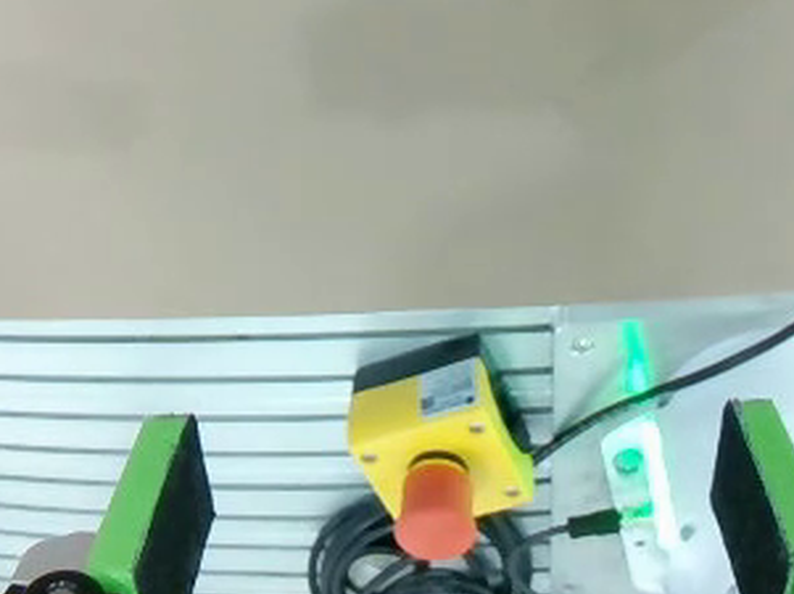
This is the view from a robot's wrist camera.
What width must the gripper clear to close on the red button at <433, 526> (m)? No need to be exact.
I'd put it at 0.03 meters.
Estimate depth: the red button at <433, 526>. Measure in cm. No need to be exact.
42 centimeters.
